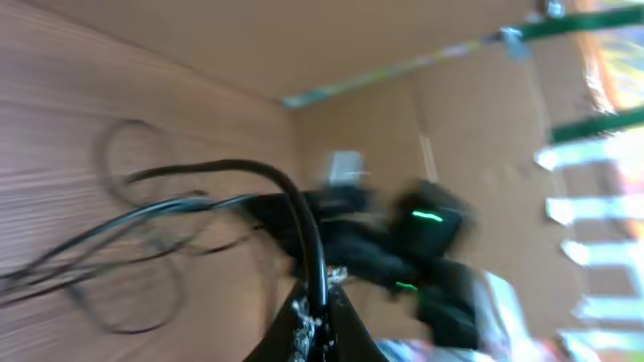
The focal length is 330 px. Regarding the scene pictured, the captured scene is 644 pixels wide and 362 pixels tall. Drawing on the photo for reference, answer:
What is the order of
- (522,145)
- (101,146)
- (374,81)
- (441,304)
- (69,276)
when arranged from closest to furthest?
(441,304) < (69,276) < (101,146) < (522,145) < (374,81)

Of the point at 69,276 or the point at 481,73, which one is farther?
the point at 481,73

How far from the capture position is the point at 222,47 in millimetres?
708

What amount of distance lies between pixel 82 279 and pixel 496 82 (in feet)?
3.356

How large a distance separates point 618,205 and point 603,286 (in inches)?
8.00

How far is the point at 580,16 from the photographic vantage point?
0.828 m

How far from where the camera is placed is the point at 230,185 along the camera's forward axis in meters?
0.809

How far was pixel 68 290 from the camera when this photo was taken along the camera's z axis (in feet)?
1.484

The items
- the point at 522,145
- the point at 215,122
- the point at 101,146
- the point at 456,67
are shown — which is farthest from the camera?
the point at 456,67

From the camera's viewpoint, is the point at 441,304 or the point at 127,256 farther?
the point at 127,256

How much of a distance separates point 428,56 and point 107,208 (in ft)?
2.910

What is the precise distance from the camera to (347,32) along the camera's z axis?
0.748 metres

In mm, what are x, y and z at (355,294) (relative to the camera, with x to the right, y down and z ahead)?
(106, 367, 1064)

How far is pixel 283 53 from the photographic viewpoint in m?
0.790

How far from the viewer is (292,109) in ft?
3.835

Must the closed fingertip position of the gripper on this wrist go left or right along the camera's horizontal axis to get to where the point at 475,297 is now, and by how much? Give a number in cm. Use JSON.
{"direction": "right", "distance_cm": 15.4}

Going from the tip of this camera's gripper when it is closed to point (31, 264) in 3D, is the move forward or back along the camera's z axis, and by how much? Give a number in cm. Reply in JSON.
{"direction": "forward", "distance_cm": 32.7}

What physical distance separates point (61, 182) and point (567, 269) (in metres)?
1.095

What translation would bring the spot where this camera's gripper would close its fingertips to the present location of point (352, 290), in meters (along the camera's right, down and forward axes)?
(0.098, 0.321, 0.974)

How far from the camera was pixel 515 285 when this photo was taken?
876mm

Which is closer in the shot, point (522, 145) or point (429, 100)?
point (522, 145)

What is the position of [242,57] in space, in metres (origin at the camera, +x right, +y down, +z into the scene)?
(-0.191, -0.292, 0.768)

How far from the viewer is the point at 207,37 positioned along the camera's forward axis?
2.168 feet

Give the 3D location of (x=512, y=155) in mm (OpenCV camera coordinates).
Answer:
(515, -71, 884)

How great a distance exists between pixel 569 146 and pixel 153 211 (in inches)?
38.84

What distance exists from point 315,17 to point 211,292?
608 mm

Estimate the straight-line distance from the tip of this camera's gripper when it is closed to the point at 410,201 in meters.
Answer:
0.240
